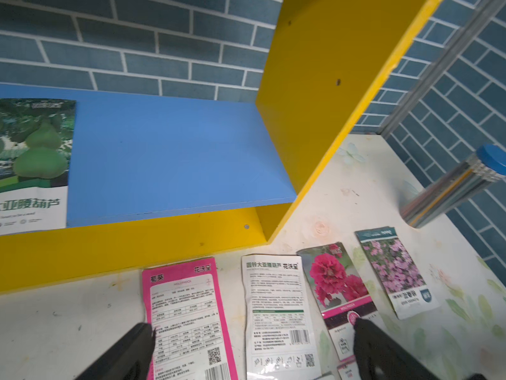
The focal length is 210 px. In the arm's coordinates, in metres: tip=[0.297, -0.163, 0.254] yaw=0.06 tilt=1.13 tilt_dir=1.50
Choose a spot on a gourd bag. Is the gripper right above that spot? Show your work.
Gourd bag: at (11, 164)
Where the gripper would land: (202, 357)
Error right in the picture: about -0.215 m
Error up in the picture: about 0.136 m
Picture right, in the arm's axes = (cos(yaw), sin(yaw)) = (cos(0.06), sin(0.06)) = (0.998, 0.060)
Picture up, in the arm's axes = (-sin(yaw), cos(yaw)) = (-0.060, 0.998)
Move = error right * picture right + error up * picture up = -0.215 * (0.998, 0.060) + 0.136 * (-0.060, 0.998) = (-0.223, 0.123) m
Target = tip + move = (0.297, -0.163) + (-0.223, 0.123) = (0.074, -0.040) m
Distance to move = sqrt((-0.223)^2 + 0.123^2) = 0.255 m
Lined up (within 0.02 m)? 0.255 >= 0.02, so no
